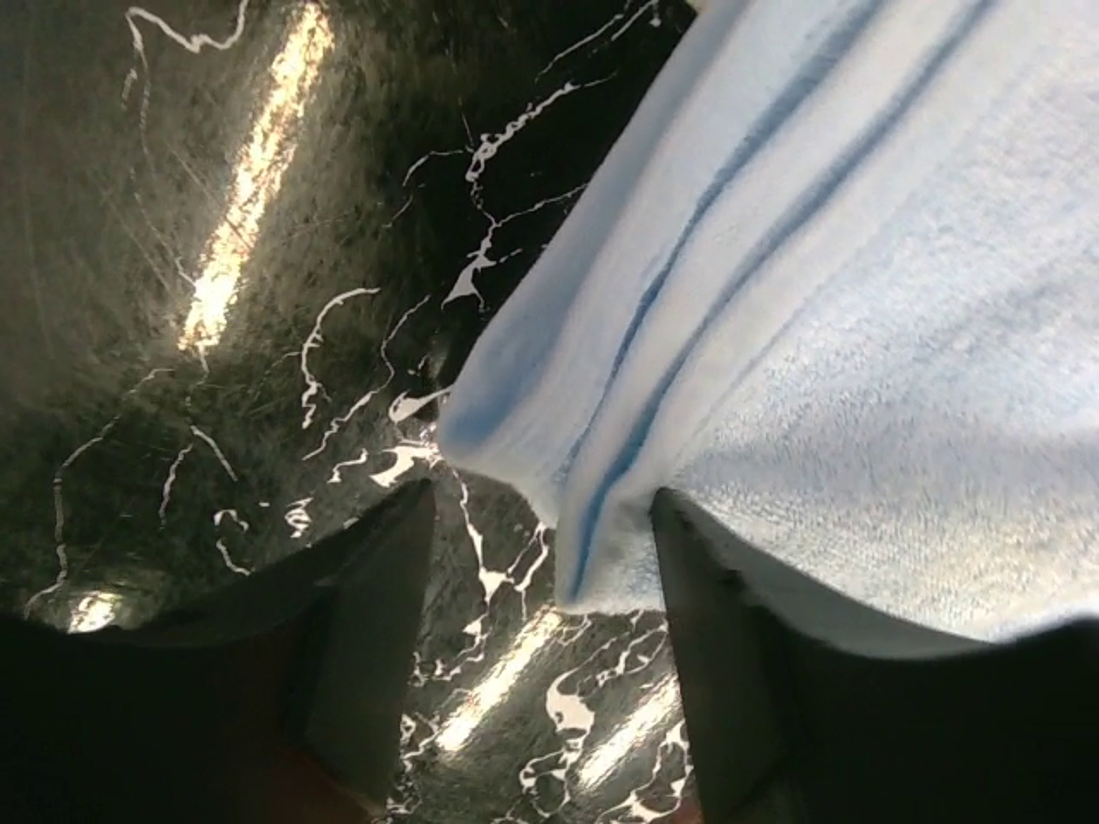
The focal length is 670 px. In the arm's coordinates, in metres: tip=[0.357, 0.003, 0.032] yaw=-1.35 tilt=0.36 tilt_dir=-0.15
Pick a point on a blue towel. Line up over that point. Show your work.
Blue towel: pixel (811, 309)
Spot straight below the gripper: (543, 505)
Gap right in the picture ≈ 0.054 m
Gap up in the picture ≈ 0.043 m
Picture right, in the arm's axes = (cos(yaw), sin(yaw)) = (cos(-1.35), sin(-1.35)) = (0.219, -0.976)
Picture up, in the arm's axes = (-sin(yaw), cos(yaw)) = (0.976, 0.219)
Move = gap right × picture right + gap up × picture up = 0.054 × (0.219, -0.976) + 0.043 × (0.976, 0.219) = (0.054, -0.043) m
New position = tip + move = (0.357, 0.003) + (0.054, -0.043) = (0.411, -0.040) m
Length of the move = √(0.054² + (-0.043)²) = 0.069 m
Lined up already (within 0.02 m)? 0.069 ≥ 0.02, so no
